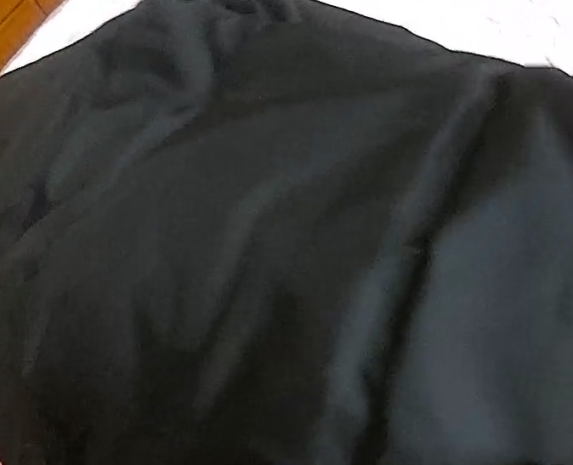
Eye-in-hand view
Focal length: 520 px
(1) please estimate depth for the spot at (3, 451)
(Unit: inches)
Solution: about 7 inches
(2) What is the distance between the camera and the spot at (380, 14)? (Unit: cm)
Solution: about 27 centimetres
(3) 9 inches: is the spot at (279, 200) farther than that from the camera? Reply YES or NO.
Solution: NO
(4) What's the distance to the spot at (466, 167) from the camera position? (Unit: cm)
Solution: about 15 centimetres
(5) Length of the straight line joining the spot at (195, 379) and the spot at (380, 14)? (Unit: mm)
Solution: about 214 millimetres
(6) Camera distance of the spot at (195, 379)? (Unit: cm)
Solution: about 15 centimetres
